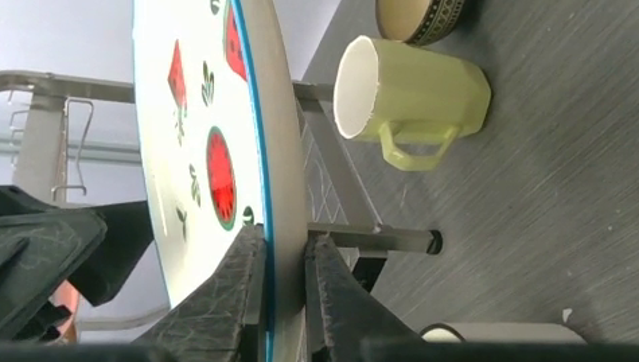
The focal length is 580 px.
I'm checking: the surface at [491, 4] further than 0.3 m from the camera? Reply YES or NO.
YES
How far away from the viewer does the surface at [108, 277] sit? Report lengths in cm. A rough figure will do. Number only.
33
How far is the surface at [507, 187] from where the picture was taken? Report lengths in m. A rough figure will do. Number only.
0.46
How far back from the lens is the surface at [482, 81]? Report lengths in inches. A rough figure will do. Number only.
19
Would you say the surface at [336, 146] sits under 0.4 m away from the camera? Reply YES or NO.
NO
